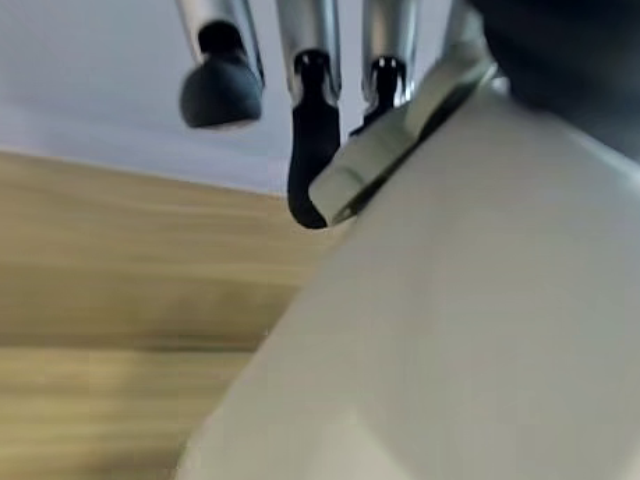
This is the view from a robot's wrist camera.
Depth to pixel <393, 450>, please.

6.9cm

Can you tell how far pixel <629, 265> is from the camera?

6.2cm

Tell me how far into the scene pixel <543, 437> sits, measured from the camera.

6.0cm

